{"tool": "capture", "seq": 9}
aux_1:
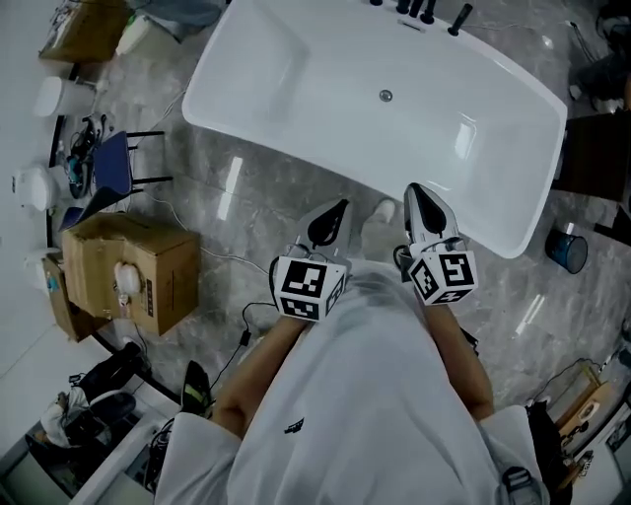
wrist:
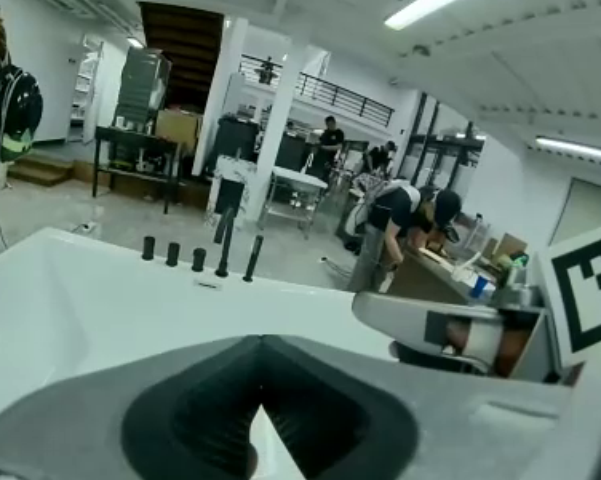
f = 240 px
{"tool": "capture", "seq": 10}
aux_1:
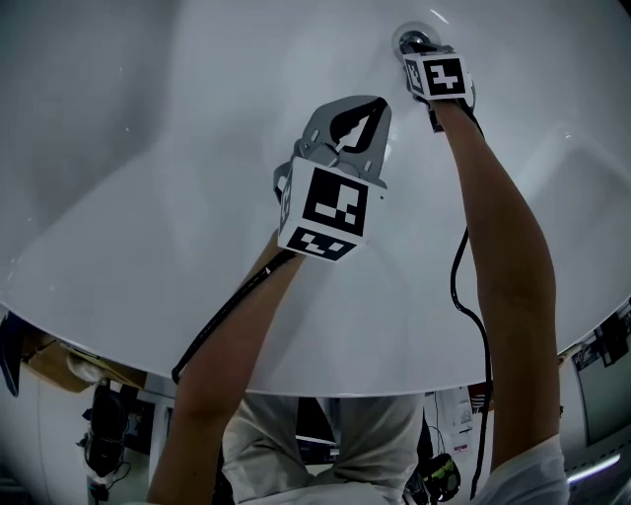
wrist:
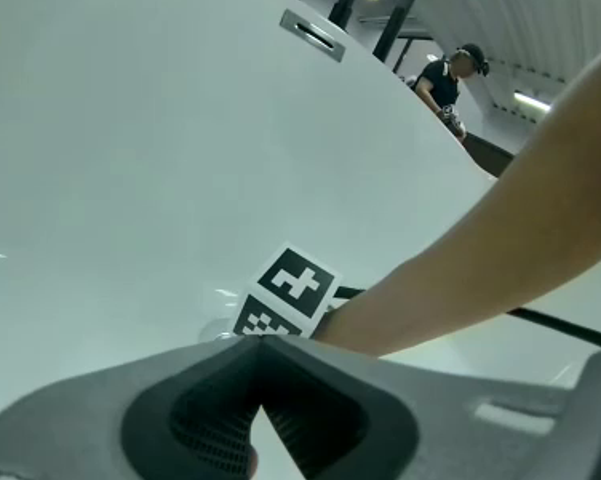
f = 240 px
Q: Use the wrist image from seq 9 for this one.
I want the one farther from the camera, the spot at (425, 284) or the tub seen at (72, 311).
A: The spot at (425, 284).
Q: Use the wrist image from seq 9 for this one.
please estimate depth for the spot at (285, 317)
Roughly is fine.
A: 3 feet.
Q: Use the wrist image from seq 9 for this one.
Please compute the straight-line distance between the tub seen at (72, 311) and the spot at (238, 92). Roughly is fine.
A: 16 feet.
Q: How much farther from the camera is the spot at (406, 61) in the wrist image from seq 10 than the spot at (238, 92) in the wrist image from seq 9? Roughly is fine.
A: 10 feet.
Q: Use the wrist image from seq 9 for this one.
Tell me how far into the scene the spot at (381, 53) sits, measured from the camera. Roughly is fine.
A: 9 feet.
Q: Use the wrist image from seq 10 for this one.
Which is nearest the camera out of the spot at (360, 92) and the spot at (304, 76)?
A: The spot at (304, 76).
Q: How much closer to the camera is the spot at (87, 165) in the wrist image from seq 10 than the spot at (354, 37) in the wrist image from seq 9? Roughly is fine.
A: 8 feet.
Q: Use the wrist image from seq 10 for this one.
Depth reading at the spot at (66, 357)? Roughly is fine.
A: 1 foot.
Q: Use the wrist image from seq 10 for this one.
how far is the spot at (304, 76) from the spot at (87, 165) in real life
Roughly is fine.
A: 1 foot.
